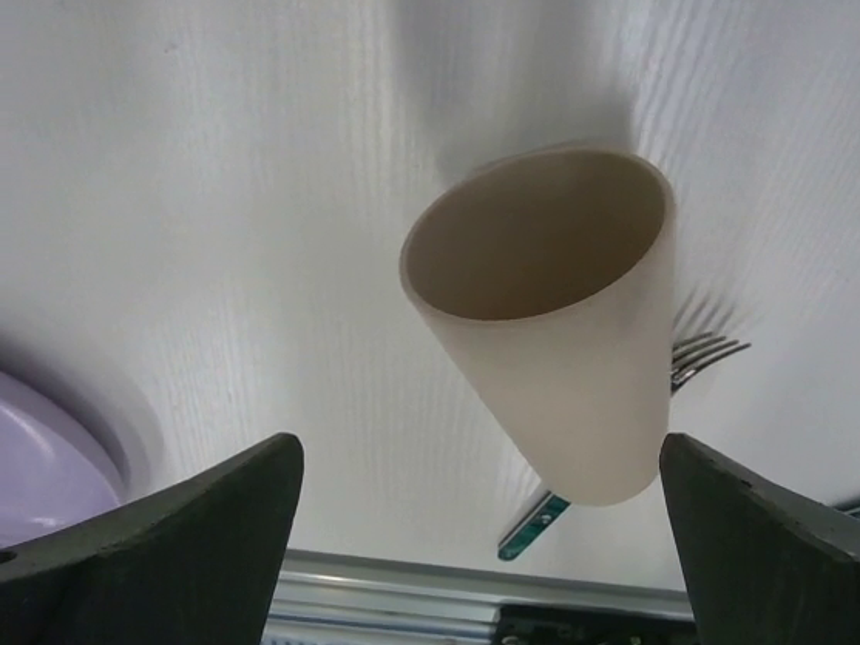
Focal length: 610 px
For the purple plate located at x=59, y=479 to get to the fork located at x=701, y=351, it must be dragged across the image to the right.
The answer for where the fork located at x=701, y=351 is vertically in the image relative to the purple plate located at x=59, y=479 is up.
